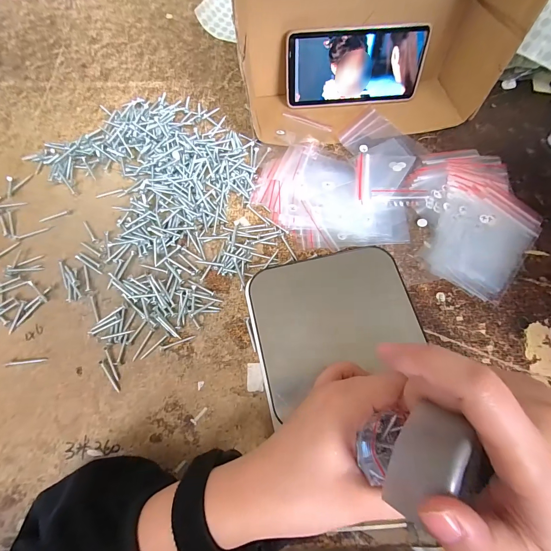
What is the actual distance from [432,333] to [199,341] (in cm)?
22.8

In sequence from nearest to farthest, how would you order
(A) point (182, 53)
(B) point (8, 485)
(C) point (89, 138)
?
(B) point (8, 485), (C) point (89, 138), (A) point (182, 53)

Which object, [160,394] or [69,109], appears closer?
[160,394]

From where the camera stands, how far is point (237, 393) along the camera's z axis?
27.0 cm

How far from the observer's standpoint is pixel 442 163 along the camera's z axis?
0.346 metres

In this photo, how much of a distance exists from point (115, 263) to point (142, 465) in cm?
19.2

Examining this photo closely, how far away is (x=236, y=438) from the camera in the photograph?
25.6 cm

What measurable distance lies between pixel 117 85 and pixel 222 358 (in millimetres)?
399

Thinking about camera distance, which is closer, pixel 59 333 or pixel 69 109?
pixel 59 333

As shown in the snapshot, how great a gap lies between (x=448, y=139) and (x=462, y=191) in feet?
0.288

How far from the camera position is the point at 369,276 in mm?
279

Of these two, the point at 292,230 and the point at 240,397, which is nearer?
the point at 240,397

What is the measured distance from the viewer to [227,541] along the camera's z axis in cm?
15.8

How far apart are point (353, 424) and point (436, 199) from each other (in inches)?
10.86

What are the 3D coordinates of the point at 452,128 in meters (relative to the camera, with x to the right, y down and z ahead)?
(0.225, -0.187, 0.377)

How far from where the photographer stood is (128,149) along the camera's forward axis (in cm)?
35.6

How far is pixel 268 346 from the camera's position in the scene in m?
0.254

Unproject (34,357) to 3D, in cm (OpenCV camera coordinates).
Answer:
(-22.9, 7.8, 28.1)

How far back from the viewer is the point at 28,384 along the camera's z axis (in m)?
0.272

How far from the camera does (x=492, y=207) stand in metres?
0.328

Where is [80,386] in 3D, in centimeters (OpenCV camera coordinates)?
(-18.0, 10.2, 27.1)

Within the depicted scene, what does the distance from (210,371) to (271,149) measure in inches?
10.58

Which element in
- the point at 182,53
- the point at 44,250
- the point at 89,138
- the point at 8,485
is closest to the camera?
the point at 8,485
